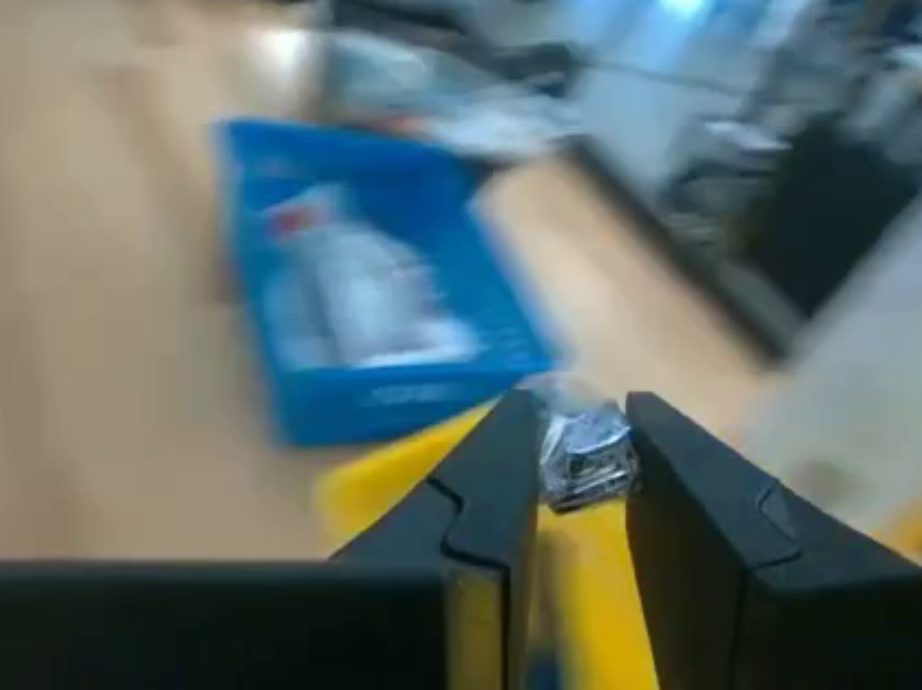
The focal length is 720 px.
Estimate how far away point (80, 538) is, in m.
0.214
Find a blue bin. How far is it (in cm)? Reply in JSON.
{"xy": [339, 403], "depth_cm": 24.1}
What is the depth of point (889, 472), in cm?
30.5
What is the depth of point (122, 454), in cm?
24.0
